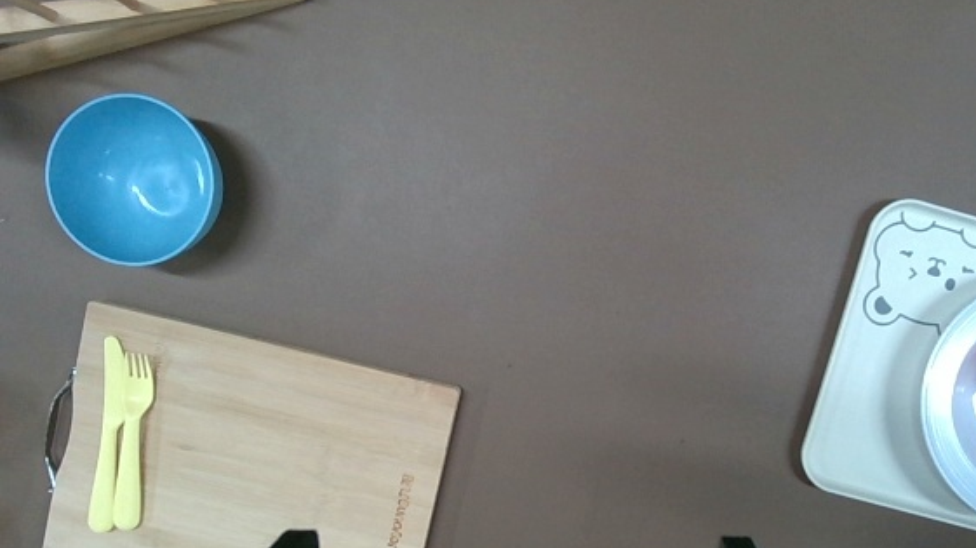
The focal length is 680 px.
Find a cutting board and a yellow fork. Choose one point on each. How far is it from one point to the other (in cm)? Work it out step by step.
Cutting board: at (268, 441), depth: about 58.8 cm
Yellow fork: at (141, 376), depth: about 58.1 cm
Offset in the image plane: about 12.2 cm
Depth offset = 58.8 - 58.1 = 0.7 cm
Straight-line distance = sqrt(offset in the image plane^2 + depth offset^2) = sqrt(12.2^2 + 0.7^2) = 12.2 cm
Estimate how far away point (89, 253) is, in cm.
58.6
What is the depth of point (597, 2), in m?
0.575
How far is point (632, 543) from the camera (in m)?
0.607
